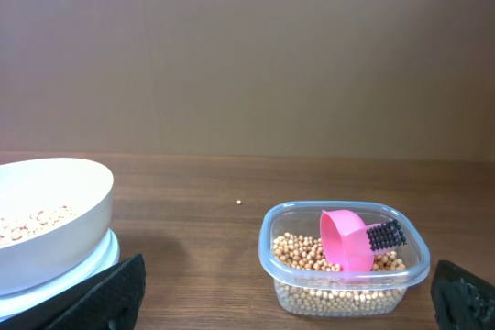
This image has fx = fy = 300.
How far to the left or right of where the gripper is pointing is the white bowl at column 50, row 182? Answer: left: 11.1 inches
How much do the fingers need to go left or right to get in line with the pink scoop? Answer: right: 1.9 inches
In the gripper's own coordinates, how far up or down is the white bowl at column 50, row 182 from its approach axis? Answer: down: 3.6 inches
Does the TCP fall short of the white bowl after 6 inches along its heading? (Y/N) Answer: Y
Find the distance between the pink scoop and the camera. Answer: approximately 11.1 inches
